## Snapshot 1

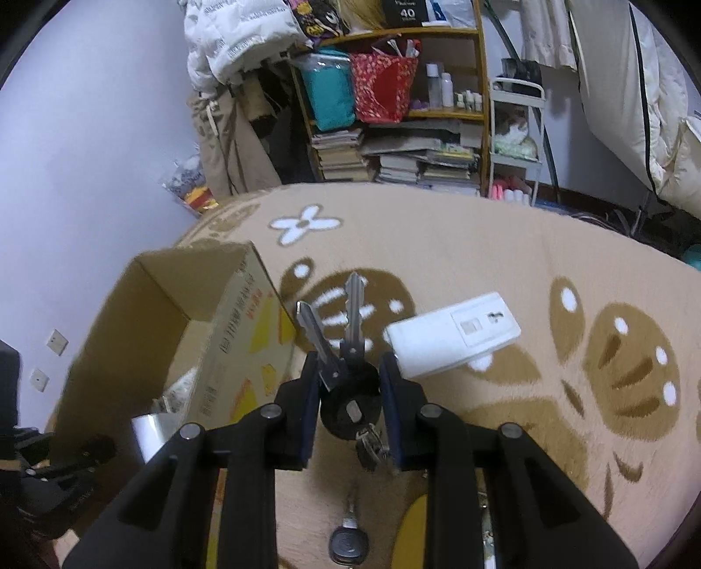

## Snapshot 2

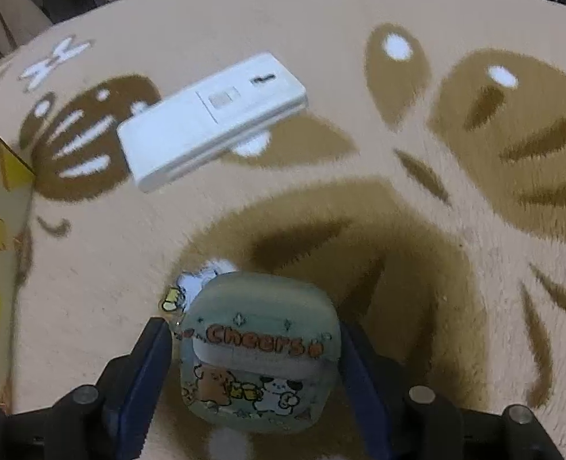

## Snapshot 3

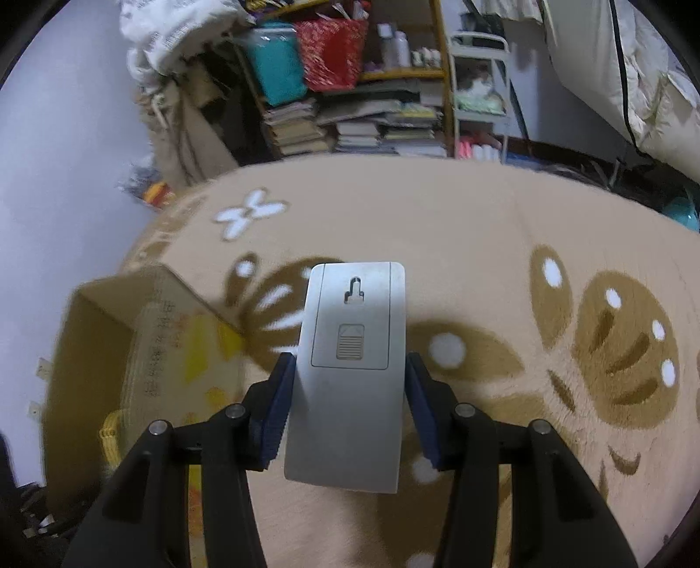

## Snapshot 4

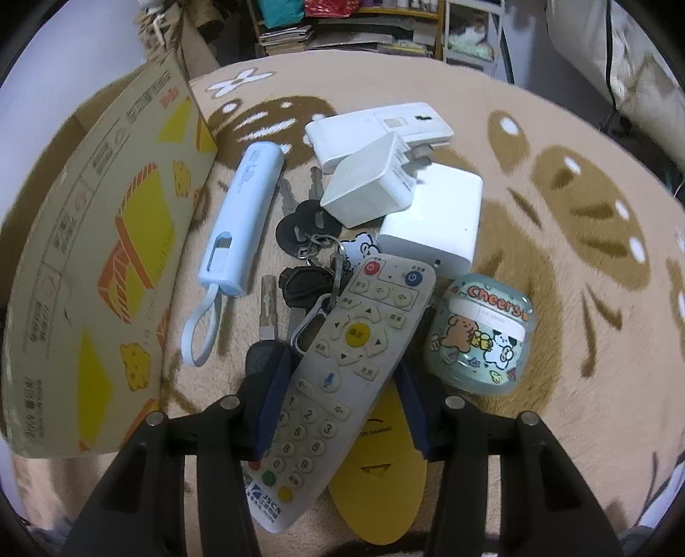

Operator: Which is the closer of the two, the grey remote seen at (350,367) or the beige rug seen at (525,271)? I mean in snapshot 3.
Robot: grey remote
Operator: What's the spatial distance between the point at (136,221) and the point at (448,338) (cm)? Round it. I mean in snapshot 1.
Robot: 122
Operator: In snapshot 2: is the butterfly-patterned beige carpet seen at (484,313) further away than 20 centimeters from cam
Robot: No
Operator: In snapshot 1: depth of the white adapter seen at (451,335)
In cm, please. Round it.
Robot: 20
